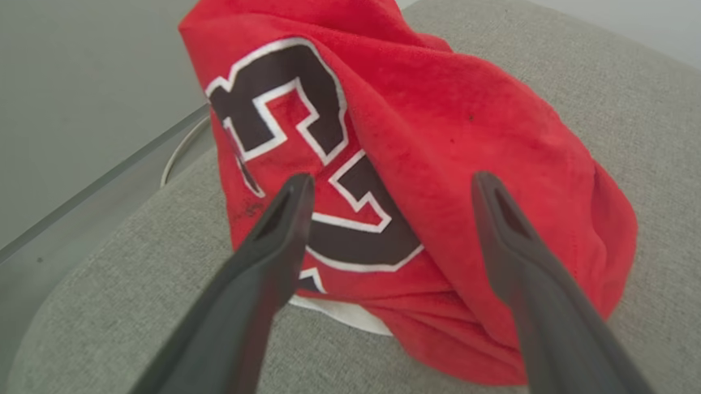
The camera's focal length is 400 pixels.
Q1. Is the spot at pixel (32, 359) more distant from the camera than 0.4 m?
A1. no

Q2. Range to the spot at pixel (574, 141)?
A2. 0.194 m

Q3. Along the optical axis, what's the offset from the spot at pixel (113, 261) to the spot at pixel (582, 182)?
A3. -0.047 m

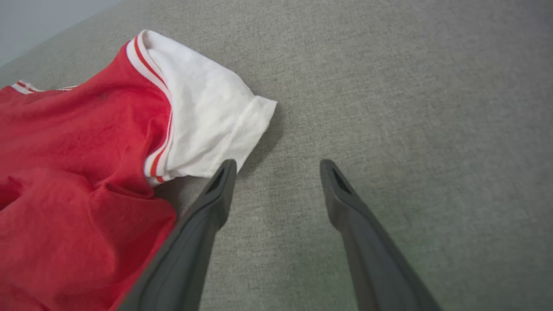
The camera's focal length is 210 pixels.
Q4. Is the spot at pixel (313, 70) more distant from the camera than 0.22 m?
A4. no

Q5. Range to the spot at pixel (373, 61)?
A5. 0.159 m

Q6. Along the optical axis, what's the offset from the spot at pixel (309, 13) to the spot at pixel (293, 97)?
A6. -0.026 m

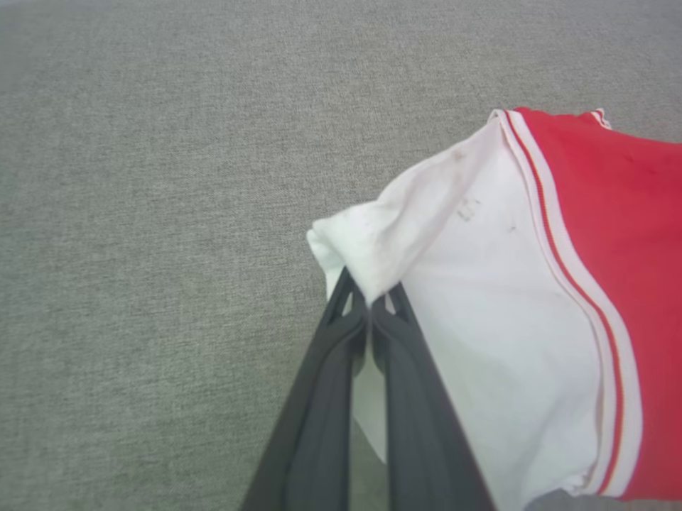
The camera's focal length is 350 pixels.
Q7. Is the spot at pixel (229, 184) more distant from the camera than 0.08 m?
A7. yes

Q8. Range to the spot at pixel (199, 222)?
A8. 0.176 m

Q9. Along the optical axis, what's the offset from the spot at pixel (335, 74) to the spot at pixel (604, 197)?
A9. -0.048 m

